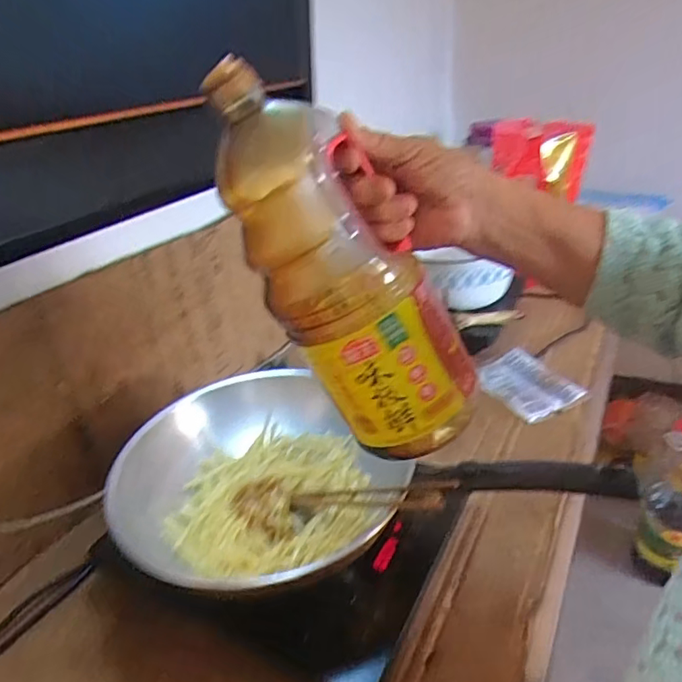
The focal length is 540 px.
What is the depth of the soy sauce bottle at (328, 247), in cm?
36.5
